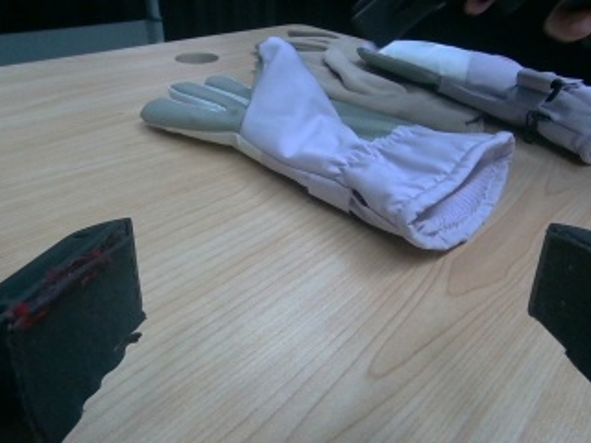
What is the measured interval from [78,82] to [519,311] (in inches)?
16.11

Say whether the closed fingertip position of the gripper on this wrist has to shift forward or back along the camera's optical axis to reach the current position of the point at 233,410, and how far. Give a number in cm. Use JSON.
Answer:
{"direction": "forward", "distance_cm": 1.9}

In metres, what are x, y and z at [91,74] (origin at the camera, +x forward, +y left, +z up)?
(0.401, 0.205, 0.148)

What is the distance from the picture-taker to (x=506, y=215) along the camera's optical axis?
9.12 inches

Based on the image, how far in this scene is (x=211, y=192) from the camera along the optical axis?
236 millimetres

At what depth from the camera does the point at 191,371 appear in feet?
0.47

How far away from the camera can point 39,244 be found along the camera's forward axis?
193 mm

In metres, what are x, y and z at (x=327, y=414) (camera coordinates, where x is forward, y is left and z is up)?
(0.132, -0.011, -0.064)

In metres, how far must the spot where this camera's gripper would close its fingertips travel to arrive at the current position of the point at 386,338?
0.06

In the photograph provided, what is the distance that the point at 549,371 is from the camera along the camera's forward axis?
14.9 centimetres

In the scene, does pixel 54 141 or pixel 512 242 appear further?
pixel 54 141

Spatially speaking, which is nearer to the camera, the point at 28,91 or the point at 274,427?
the point at 274,427

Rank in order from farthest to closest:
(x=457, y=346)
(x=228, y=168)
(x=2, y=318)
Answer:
1. (x=228, y=168)
2. (x=457, y=346)
3. (x=2, y=318)

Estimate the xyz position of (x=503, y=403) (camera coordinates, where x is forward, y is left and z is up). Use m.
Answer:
(0.138, -0.072, -0.063)

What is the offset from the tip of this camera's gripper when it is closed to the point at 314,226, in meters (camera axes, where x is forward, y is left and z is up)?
(0.102, 0.000, 0.005)

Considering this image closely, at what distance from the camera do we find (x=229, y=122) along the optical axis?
0.27 m

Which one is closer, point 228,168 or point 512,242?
point 512,242

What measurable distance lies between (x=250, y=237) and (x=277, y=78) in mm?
113

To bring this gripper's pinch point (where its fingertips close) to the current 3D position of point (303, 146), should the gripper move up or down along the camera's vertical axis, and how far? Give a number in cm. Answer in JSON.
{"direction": "up", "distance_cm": 5.0}

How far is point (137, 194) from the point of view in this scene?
9.12 inches

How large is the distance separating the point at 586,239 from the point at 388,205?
107 millimetres

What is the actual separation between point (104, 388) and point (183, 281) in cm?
5.4

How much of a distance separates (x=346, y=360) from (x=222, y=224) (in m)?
0.10

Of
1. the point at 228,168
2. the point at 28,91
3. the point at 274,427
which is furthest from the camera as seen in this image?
the point at 28,91

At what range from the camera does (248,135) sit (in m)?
0.25

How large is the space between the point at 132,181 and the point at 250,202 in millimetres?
75

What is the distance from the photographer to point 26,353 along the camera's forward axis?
55 mm
